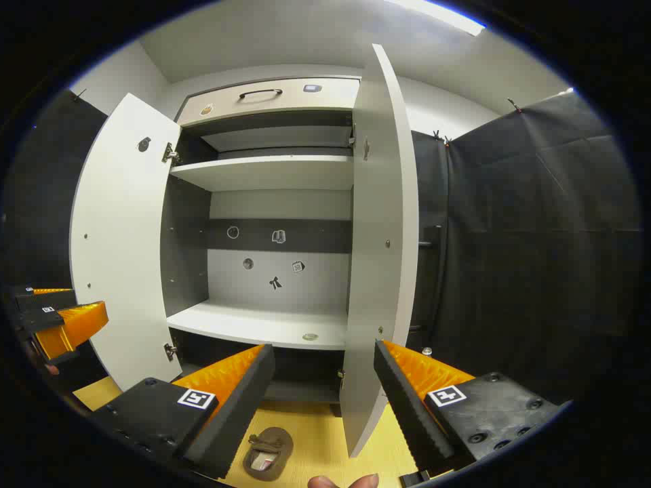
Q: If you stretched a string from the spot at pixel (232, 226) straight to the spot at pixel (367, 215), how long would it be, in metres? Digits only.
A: 0.558
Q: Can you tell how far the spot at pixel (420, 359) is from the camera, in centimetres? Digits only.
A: 10.4
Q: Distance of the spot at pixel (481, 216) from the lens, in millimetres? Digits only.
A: 863
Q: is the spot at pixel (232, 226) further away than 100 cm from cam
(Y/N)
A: N.
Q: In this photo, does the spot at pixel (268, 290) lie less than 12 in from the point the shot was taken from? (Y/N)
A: N.
